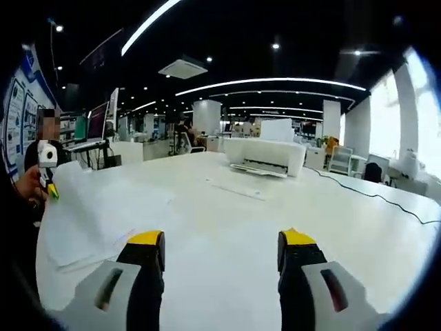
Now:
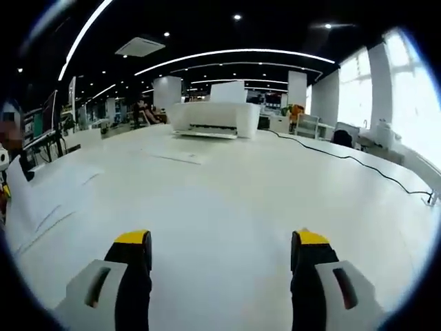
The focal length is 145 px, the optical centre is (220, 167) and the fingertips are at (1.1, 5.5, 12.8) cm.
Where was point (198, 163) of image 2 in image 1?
[262, 200]
